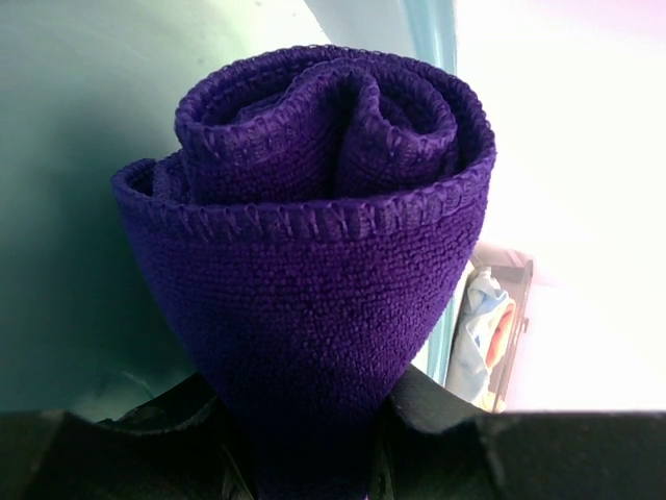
**How far from the camera would you say the point at <354, 338> is, in meters?**
0.067

**How far from the camera would you say the point at <334, 305> is, in meters?**
0.063

**How far from the camera would you say the point at <194, 132> is, in meters?**
0.063

**How far from the camera would you say the point at <208, 101> is, in meters?**
0.076

